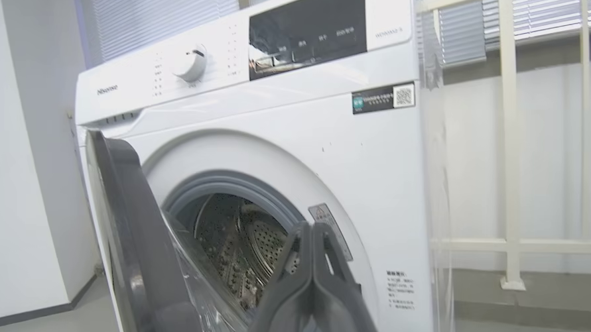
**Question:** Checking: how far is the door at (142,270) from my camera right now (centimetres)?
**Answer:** 20.7 cm, roughly.

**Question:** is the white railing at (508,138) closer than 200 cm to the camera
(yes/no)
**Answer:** yes

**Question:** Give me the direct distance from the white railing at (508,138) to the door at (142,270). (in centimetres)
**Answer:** Straight line: 106.1 cm.

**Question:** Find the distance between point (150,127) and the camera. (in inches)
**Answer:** Estimated at 18.6 in.

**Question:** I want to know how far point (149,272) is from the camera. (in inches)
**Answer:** The camera is 8.2 in from point (149,272).

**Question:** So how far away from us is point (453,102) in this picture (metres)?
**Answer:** Approximately 1.044 m.

